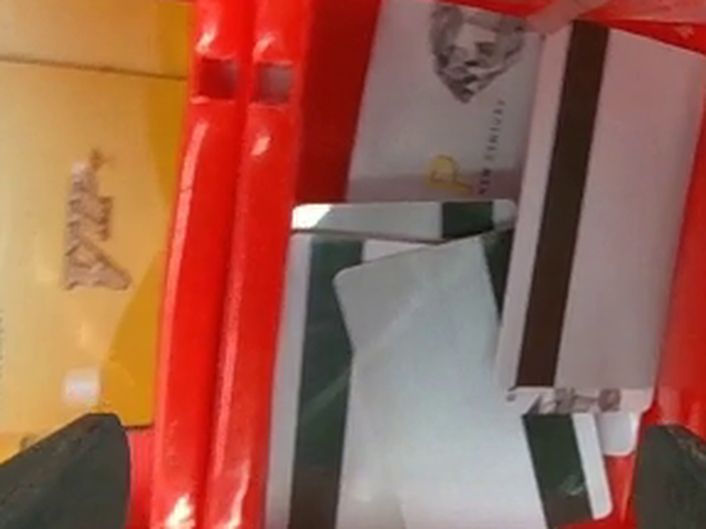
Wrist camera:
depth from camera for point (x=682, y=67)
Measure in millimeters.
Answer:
259 millimeters
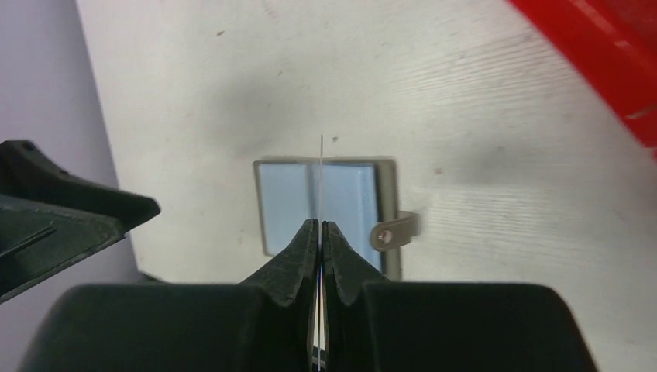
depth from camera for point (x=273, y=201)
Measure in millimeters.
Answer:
342 millimeters
